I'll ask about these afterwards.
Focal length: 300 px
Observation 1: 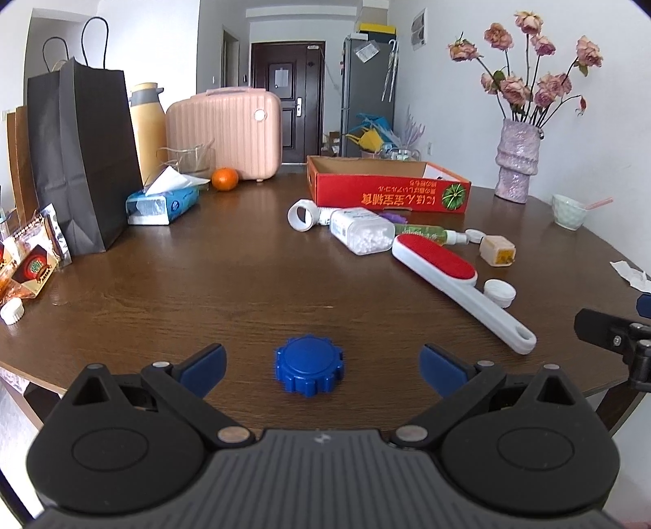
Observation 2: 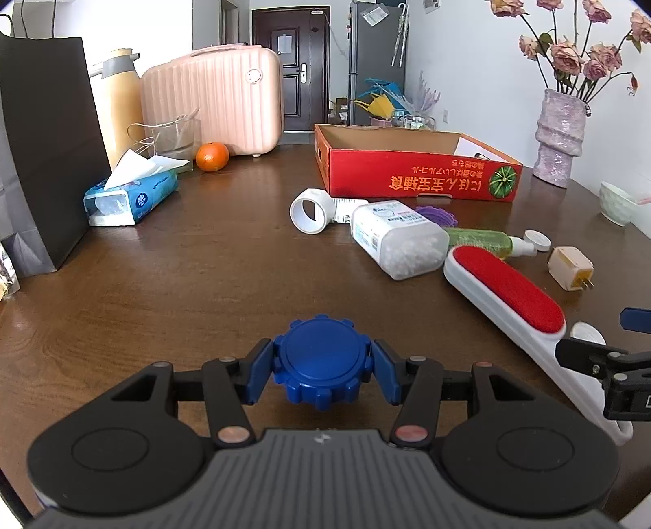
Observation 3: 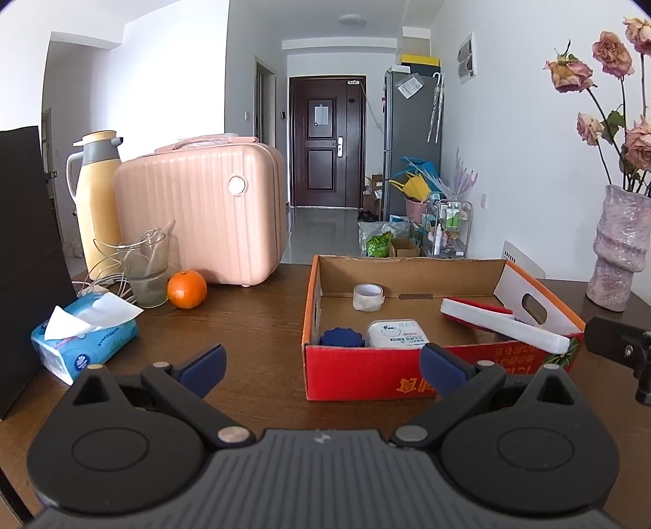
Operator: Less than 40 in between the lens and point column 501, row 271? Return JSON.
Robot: {"estimate": true}
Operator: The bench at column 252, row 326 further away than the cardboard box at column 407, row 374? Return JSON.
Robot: {"estimate": true}
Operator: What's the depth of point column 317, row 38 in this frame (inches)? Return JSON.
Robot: {"estimate_in": 137.2}
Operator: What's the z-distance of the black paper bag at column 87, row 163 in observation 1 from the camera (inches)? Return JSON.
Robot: {"estimate_in": 13.4}
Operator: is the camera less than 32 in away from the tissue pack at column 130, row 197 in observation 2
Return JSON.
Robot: {"estimate": true}
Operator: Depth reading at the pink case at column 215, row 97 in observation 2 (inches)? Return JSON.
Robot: {"estimate_in": 19.9}
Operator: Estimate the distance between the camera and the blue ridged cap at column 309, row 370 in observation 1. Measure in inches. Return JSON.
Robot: {"estimate_in": 8.4}
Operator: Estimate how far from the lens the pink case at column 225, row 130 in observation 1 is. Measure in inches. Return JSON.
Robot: {"estimate_in": 26.5}
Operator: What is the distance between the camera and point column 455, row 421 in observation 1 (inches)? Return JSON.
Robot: {"estimate_in": 2.5}
